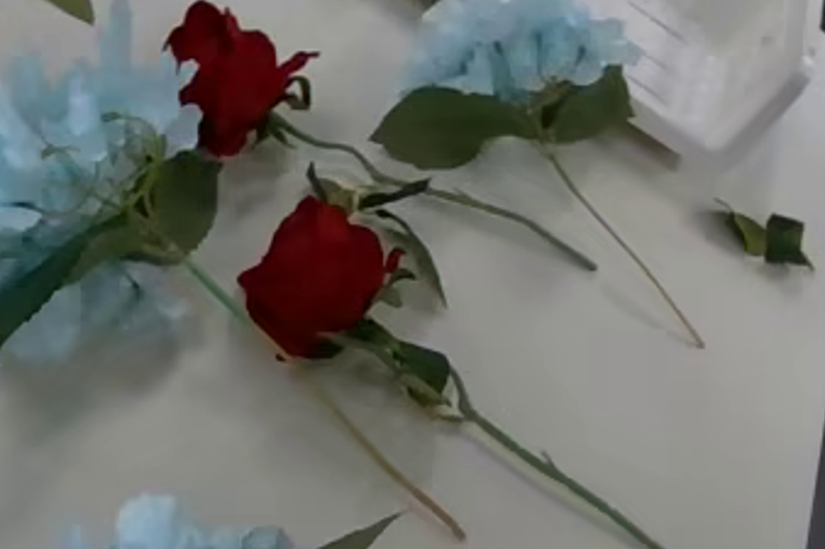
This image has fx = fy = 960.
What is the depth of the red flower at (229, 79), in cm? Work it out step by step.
Physical span ≈ 6.6 cm
Edge pixels: (169, 35), (269, 108)
Span in pixels = sqrt((269 - 169)^2 + (108 - 35)^2) = 124 px
Distance = focal length * physical span / span in pixels = 960 * 6.6 / 124 = 51.1 cm
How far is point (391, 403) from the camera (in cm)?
54.1
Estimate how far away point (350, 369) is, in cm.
54.0
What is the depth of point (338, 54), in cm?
66.5
